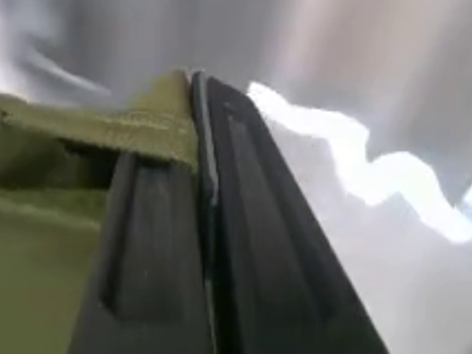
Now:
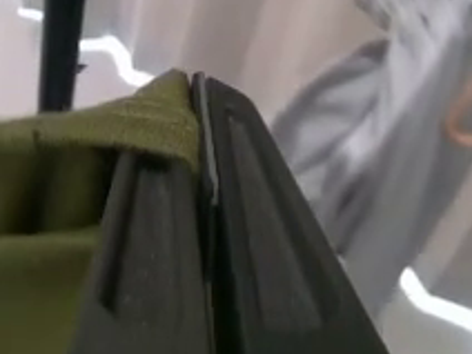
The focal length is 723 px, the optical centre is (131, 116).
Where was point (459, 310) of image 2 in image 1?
[322, 115]
